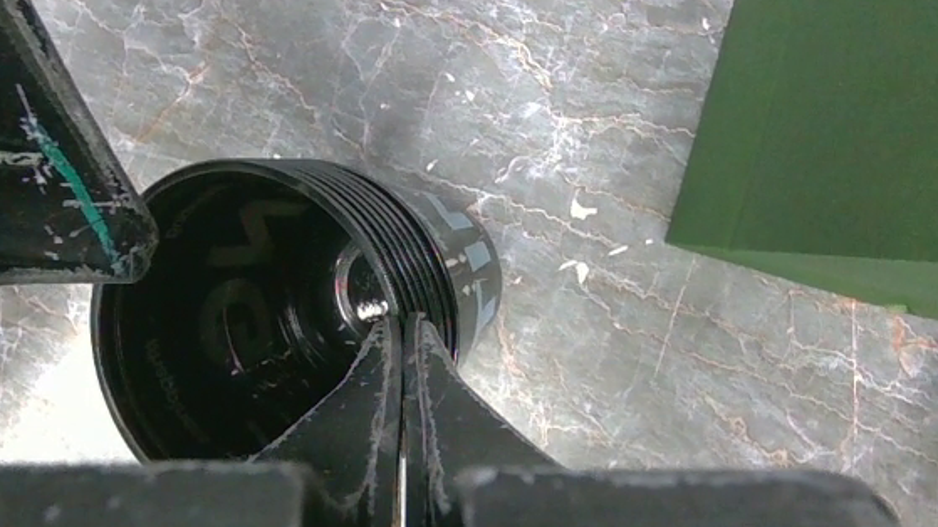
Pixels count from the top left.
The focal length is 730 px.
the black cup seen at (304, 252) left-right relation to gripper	left
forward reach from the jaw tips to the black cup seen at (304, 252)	2.7in
